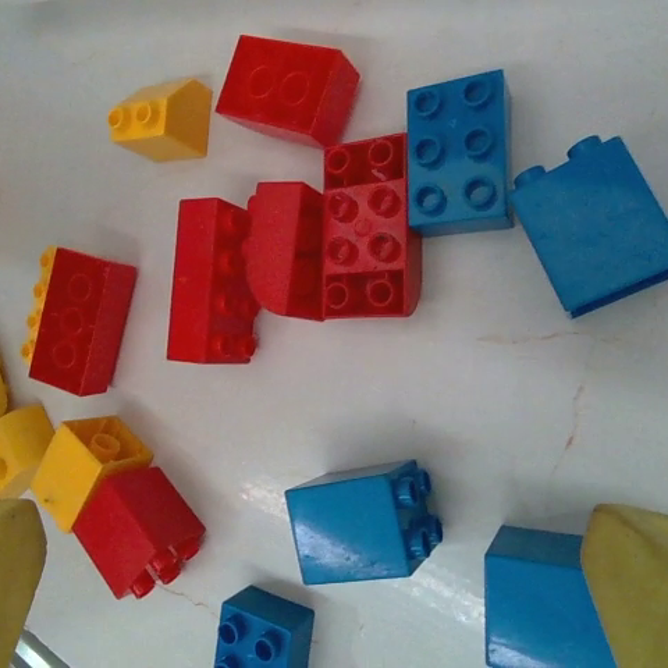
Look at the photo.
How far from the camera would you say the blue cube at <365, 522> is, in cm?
17 cm
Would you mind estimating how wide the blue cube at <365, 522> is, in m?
0.03 m
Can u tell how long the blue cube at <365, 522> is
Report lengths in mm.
50 mm
